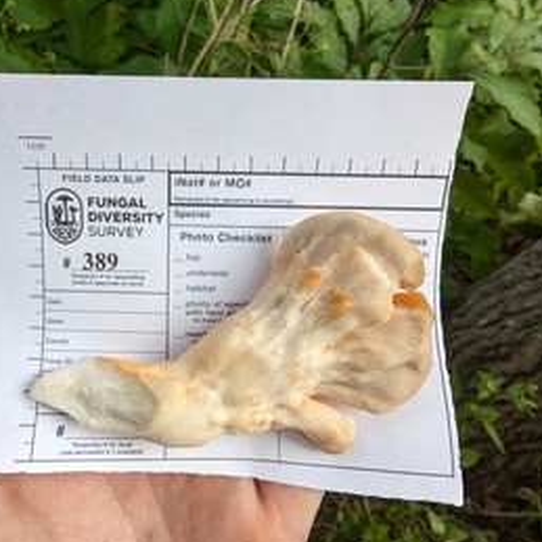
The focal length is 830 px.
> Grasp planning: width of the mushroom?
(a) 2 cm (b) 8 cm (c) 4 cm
c
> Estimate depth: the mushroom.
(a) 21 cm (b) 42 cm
a
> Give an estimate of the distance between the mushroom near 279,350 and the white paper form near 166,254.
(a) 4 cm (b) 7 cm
a
